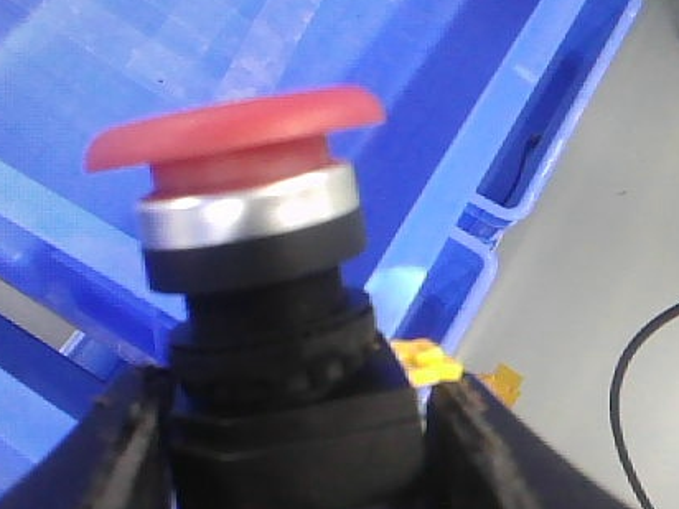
Q: Next, the distance between pixel (119, 407) and pixel (297, 206). Measure in cm.
A: 3.4
Q: Pixel (155, 481) or pixel (159, 46), farther from camera?
A: pixel (159, 46)
Q: What's the distance to pixel (678, 442) from the camera position? Measure in cm.
A: 119.6
Q: Pixel (297, 206): less than 5.4 cm from camera? (Y/N)
A: N
Q: Estimate how far from the lens pixel (248, 12) is. Measure in cm.
A: 50.0
Q: Please compute the straight-line distance between pixel (493, 323) and pixel (155, 481). Measure in cm.
A: 122.6
